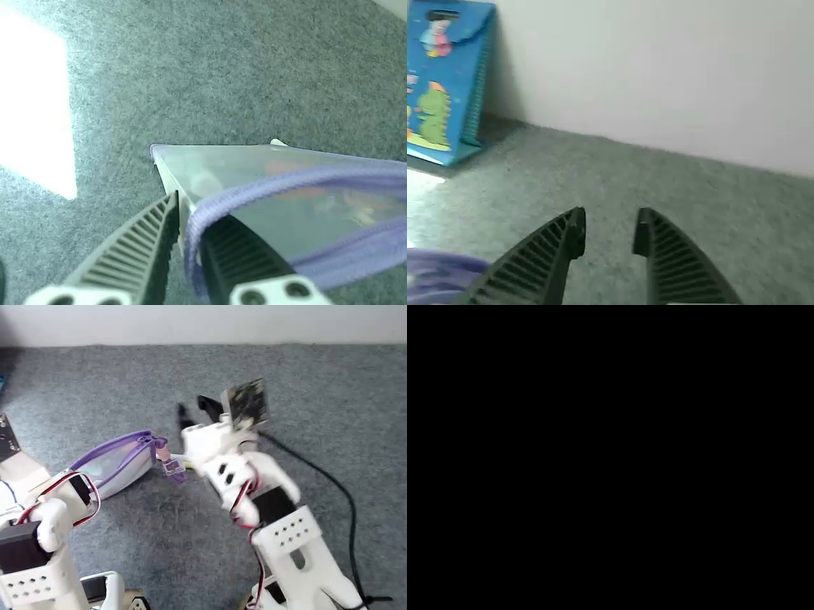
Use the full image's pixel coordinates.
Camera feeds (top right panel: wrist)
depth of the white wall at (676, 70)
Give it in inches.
It's about 16.6 inches away.
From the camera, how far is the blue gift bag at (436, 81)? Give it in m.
The camera is 0.513 metres from the blue gift bag at (436, 81).
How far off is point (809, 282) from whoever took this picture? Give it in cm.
Estimated at 29.9 centimetres.
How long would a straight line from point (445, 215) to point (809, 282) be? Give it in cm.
About 42.1 centimetres, straight-line.
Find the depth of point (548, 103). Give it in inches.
Point (548, 103) sits about 22.3 inches away.
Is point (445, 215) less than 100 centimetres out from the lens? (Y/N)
Y
